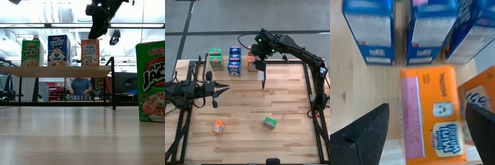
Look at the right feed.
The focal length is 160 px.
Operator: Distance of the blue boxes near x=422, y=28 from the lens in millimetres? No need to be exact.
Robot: 148 millimetres
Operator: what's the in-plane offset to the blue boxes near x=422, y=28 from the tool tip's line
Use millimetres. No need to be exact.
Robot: left by 5 millimetres and up by 54 millimetres
